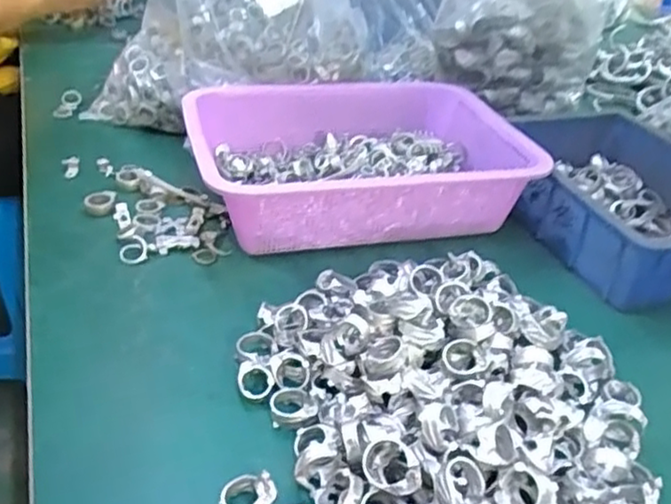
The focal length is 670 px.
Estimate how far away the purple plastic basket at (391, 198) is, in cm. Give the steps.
Edges: (198, 170), (552, 163)
Actual size ≈ 33.9 cm
Size in the image = sqrt((552 - 198)^2 + (170 - 163)^2) = 354 px
Distance from the camera = focal length * actual size / size in the image = 670 * 33.9 / 354 = 64.2 cm
